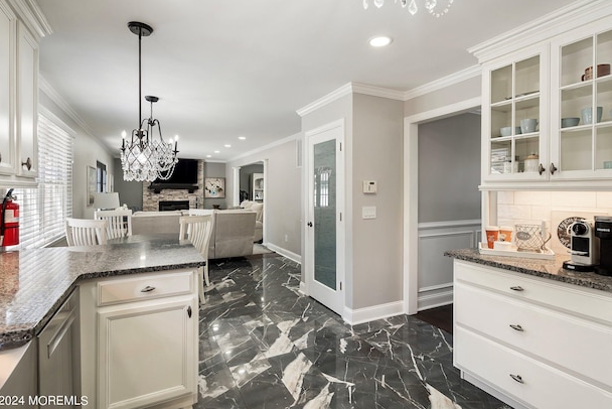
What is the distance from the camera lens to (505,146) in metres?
2.29

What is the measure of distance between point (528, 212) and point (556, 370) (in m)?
1.16

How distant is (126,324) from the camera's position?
172 centimetres

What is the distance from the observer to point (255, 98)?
3.77m

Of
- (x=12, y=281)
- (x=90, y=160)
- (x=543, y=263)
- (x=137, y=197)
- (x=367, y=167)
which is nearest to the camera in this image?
(x=12, y=281)

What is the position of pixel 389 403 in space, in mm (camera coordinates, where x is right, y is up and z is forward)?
(523, -1250, 2001)

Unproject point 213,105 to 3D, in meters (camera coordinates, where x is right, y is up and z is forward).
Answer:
(-1.17, 1.26, 4.08)

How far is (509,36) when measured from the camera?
7.17 ft

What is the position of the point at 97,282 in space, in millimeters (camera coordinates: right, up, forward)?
(-1080, -404, 1667)

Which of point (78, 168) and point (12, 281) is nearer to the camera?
point (12, 281)

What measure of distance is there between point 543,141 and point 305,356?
2.30 meters

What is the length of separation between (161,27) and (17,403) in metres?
2.13

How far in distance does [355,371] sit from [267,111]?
10.9 ft

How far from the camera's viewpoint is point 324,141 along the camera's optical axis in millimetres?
3688

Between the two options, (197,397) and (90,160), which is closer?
(197,397)

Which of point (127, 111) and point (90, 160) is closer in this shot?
point (127, 111)

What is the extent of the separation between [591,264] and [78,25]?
3.45 meters

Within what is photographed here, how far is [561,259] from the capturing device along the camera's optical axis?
6.63 ft

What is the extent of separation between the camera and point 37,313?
112 centimetres

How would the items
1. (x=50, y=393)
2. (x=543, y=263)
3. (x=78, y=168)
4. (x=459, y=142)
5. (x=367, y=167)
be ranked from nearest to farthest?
(x=50, y=393) → (x=543, y=263) → (x=367, y=167) → (x=459, y=142) → (x=78, y=168)

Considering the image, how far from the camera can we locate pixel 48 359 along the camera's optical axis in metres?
1.22

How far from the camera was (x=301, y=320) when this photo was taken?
3.30m

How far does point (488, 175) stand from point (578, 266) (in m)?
0.84
